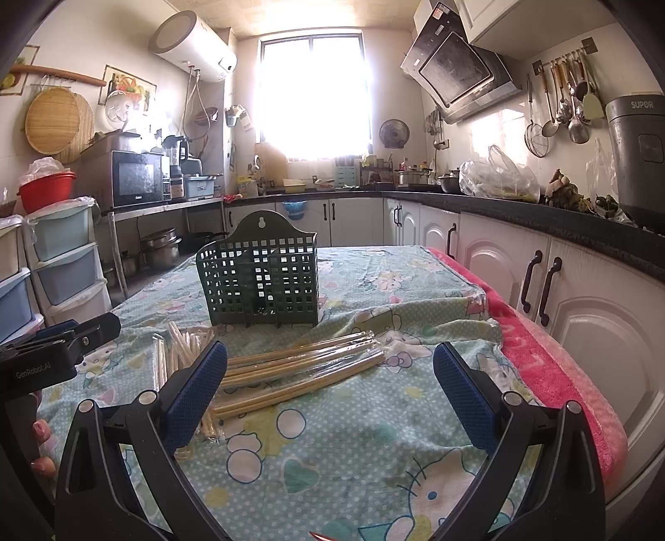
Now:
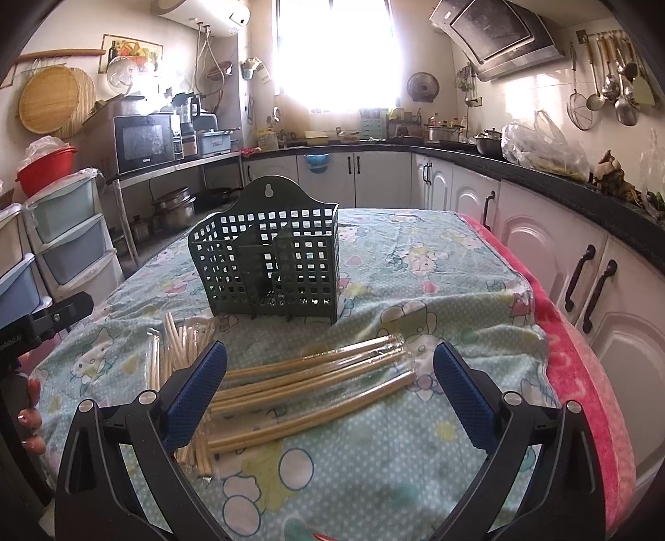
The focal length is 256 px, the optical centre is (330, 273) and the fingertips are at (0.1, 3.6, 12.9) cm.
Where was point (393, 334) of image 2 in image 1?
[365, 331]
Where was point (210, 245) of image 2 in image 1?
[214, 264]
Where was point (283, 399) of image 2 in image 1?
[277, 375]
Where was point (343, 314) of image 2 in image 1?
[323, 319]
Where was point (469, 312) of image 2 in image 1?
[428, 313]
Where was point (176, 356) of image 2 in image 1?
[182, 349]
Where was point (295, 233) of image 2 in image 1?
[282, 257]
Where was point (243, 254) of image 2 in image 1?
[241, 270]
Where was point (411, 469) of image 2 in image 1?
[387, 417]
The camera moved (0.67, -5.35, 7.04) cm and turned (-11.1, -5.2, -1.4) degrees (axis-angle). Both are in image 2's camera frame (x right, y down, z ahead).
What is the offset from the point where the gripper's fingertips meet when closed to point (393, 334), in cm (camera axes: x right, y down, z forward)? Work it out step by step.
In image 1: (365, 331)
Lens distortion: small
Corrected for the turn = (365, 331) rotated by (11.1, 5.2, 1.4) degrees = (387, 282)
Disparity in y = 282 - 334 = -52 px
Pixels from centre = 282 - 273 = 9 px
Depth = (focal length × move down - pixels from centre × move ahead) / disparity = (256 × (-5.35) - 9 × 7.04) / (-52) = (-1369.6 - 63.36) / (-52) = -1432.96 / (-52) = 27.6 cm
Right of the camera ≈ 7.0 cm
Down from the camera ≈ 6.8 cm
Offset = (right, down, depth) - fingertips = (7.0, 6.8, 27.6) - (0.1, 3.6, 12.9) = (6.9, 3.2, 14.7) cm
Between the fingers? no
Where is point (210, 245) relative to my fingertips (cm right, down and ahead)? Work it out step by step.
In image 1: (214, 264)
Lens distortion: small
Corrected for the turn = (214, 264) rotated by (11.1, 5.2, 1.4) degrees = (239, 212)
Disparity in y = 212 - 245 = -33 px
Pixels from centre = 212 - 273 = -61 px
Depth = (focal length × move down - pixels from centre × move ahead) / disparity = (256 × (-5.35) - (-61) × 7.04) / (-33) = (-1369.6 - (-429.44)) / (-33) = -940.16 / (-33) = 28.5 cm
Right of the camera ≈ -14.6 cm
Down from the camera ≈ -3.4 cm
Offset = (right, down, depth) - fingertips = (-14.6, -3.4, 28.5) - (0.1, 3.6, 12.9) = (-14.7, -7.0, 15.6) cm
Between the fingers? no
